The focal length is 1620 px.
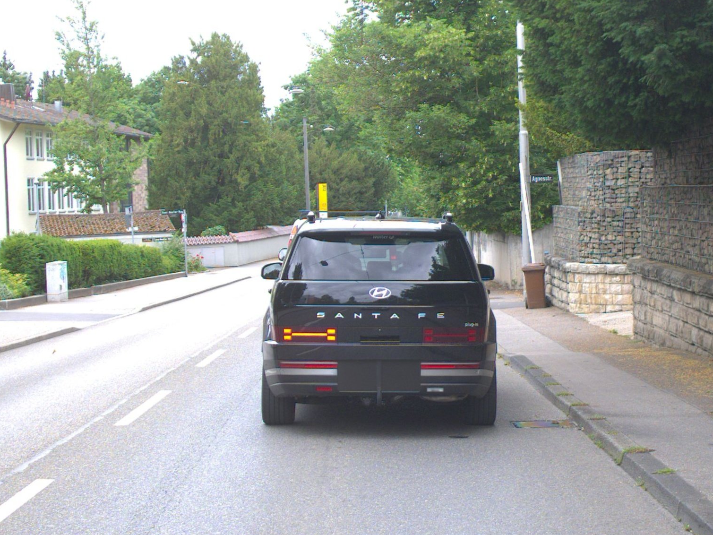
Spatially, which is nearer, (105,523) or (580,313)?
(105,523)

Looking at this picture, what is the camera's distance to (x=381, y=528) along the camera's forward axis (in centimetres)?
871

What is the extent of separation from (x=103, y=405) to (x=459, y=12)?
31.3 meters

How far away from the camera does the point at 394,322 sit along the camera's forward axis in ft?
39.3

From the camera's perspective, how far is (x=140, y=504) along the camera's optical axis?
9.36 meters

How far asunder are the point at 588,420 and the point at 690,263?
751 centimetres

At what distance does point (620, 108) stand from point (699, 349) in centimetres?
363

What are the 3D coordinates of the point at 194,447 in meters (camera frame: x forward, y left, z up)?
(11.94, 1.19, -1.32)

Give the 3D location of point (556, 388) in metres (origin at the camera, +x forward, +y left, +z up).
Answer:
(15.90, -1.97, -1.18)

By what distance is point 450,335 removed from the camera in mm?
12021

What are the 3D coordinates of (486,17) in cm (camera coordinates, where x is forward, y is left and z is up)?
(4517, -364, 694)

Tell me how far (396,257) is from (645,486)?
9.59 ft

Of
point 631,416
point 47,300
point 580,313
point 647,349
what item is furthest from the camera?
point 47,300

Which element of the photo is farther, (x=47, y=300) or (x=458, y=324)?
(x=47, y=300)

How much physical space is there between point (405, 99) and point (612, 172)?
19105mm

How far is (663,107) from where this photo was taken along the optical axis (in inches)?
648

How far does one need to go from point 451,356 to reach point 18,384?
7605 mm

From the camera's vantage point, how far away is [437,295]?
11961 mm

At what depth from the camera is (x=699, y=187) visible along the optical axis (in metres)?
19.8

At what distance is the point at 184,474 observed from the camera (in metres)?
10.6

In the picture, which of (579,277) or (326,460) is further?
(579,277)

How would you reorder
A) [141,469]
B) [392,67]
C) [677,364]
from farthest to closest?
1. [392,67]
2. [677,364]
3. [141,469]

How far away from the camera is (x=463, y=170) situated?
44.8 m
